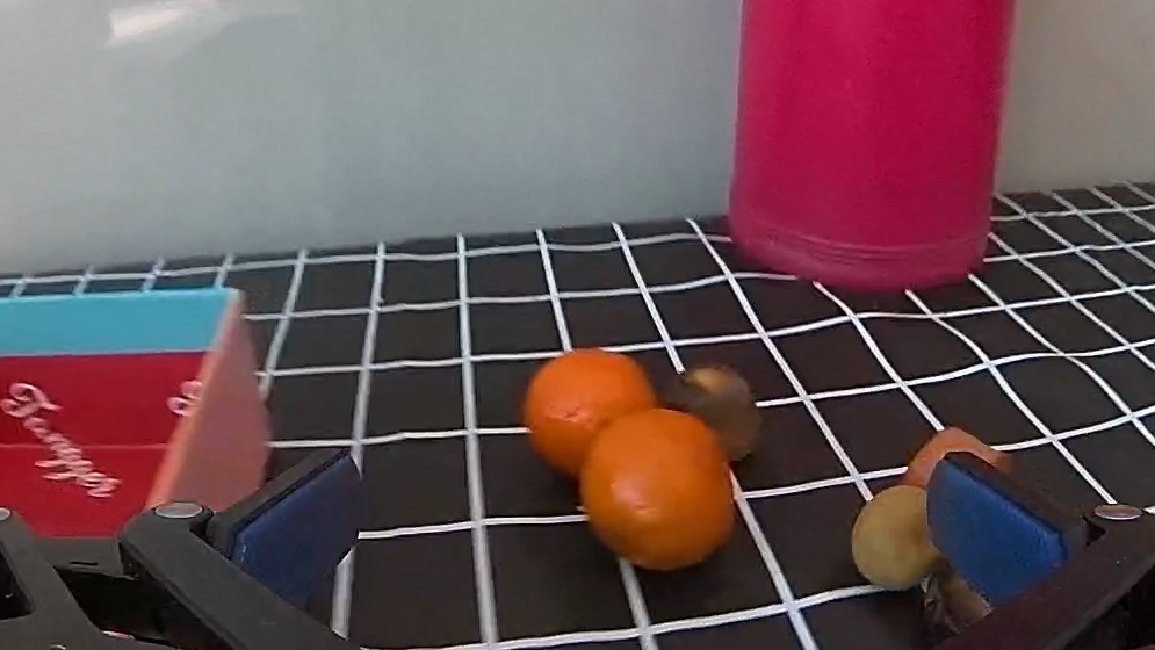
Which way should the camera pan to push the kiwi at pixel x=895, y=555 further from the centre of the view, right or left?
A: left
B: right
A
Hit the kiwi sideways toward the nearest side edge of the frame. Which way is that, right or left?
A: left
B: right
B
